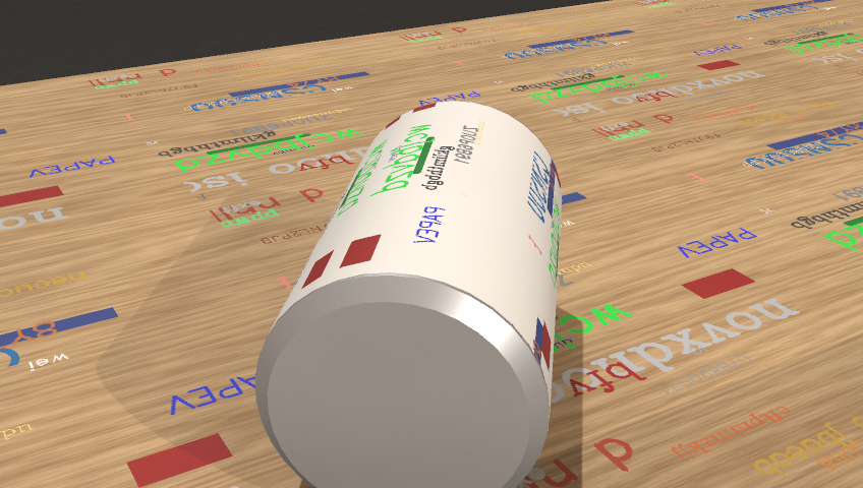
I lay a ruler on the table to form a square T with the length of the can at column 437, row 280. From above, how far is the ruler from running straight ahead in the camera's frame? 82 deg
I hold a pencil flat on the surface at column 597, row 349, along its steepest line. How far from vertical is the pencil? 90 deg
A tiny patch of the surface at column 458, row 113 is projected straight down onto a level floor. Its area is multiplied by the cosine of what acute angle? 1 deg
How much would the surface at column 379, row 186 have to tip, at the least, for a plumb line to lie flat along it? 64 deg
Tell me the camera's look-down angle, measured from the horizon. 27 deg
